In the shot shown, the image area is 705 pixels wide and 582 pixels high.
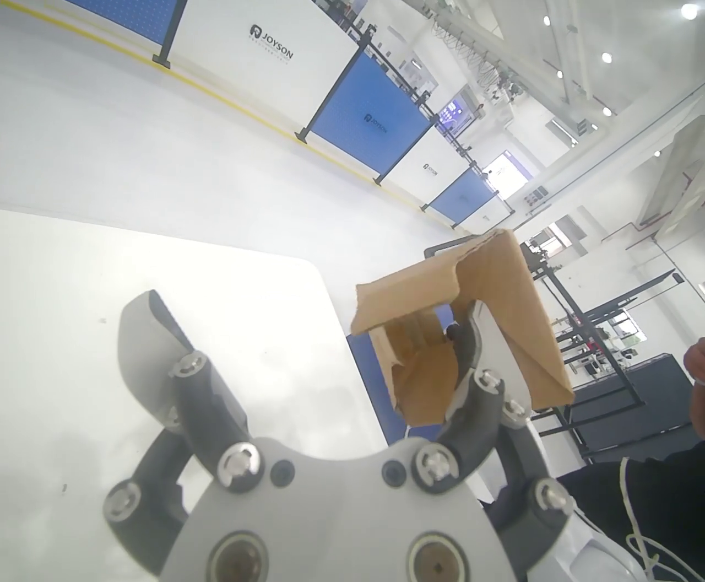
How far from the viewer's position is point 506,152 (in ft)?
19.52

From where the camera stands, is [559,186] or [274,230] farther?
[559,186]

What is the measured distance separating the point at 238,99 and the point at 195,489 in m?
3.17

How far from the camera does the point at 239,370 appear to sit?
45.3cm

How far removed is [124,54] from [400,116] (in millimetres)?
2745

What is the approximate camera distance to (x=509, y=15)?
4506mm

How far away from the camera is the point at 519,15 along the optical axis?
432.7 cm

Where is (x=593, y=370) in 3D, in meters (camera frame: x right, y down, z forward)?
(4.706, 1.494, 4.655)

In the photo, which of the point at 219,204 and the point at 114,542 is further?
the point at 219,204

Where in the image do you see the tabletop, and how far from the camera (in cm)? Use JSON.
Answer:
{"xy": [166, 265], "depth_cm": 47.1}

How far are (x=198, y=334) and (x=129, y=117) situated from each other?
190.1 centimetres

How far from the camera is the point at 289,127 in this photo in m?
2.92

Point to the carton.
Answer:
[495,281]

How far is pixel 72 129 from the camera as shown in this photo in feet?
4.05

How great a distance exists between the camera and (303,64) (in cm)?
240.9

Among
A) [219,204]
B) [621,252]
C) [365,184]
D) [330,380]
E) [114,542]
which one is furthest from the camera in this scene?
[621,252]

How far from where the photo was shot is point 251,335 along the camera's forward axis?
0.51 m

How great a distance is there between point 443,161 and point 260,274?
4286 mm

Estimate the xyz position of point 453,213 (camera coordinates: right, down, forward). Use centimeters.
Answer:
(223.2, -157.0, 527.2)
